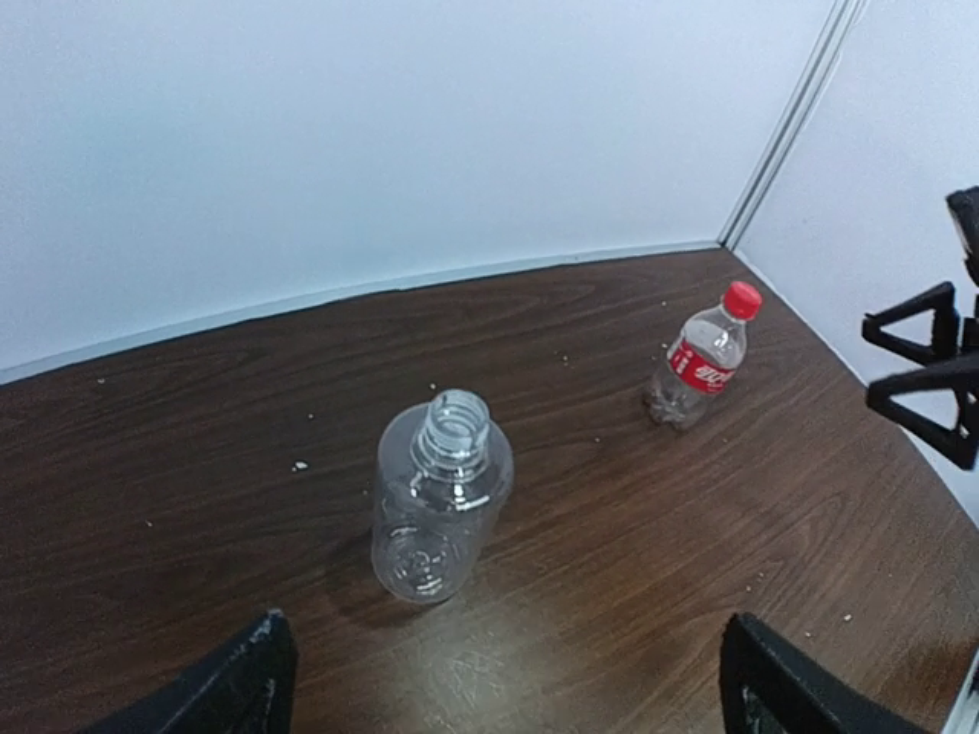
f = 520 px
Input: When passing the labelled bottle at column 444, row 482 over to the red cap at column 742, row 302, does the object travel leftward in the photo?
Output: no
Input: In a horizontally flipped copy of this photo, is the red cap at column 742, row 302 to the left or right of the labelled bottle at column 444, row 482?
Output: left
Input: Is `depth(the labelled bottle at column 444, row 482) - depth(the red cap at column 742, row 302)` positive or negative?
Output: negative
Input: Suppose a person claims the red cap at column 742, row 302 is closer to the lens than the labelled bottle at column 444, row 482. Is that person wrong or right?
Output: wrong
